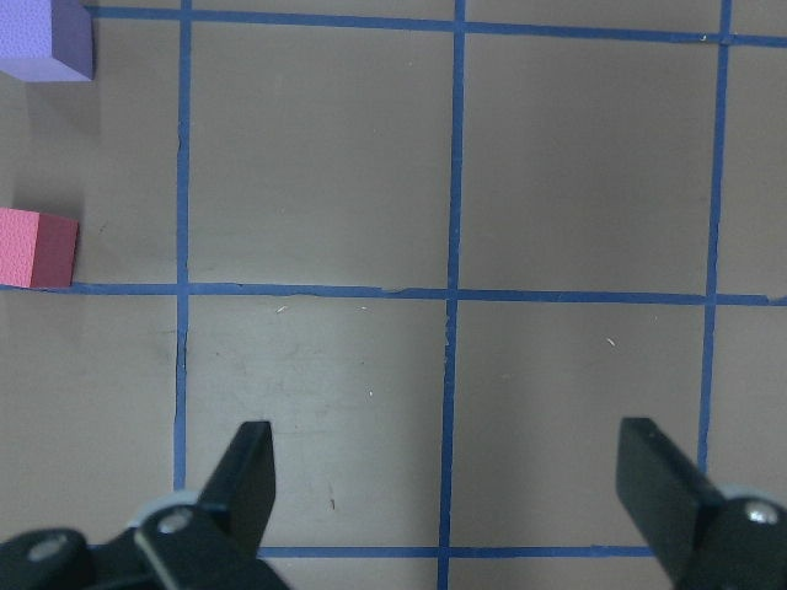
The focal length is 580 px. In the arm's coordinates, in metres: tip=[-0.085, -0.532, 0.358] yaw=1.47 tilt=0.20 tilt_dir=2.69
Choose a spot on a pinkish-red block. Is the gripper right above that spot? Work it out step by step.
Pinkish-red block: at (37, 250)
Going straight down, the gripper lands at: (398, 328)
Gap right in the image ≈ -0.283 m
Gap up in the image ≈ 0.070 m
Image right, in the arm's axes = (cos(yaw), sin(yaw)) = (cos(1.47), sin(1.47)) = (0.101, 0.995)
Image up, in the arm's axes = (-sin(yaw), cos(yaw)) = (-0.995, 0.101)
Move = gap right × image right + gap up × image up = -0.283 × (0.101, 0.995) + 0.070 × (-0.995, 0.101) = (-0.098, -0.275) m
New position = tip + move = (-0.085, -0.532) + (-0.098, -0.275) = (-0.183, -0.807) m
Length of the move = √((-0.098)² + (-0.275)²) = 0.292 m
Lined up (within 0.02 m)? 0.292 ≥ 0.02, so no
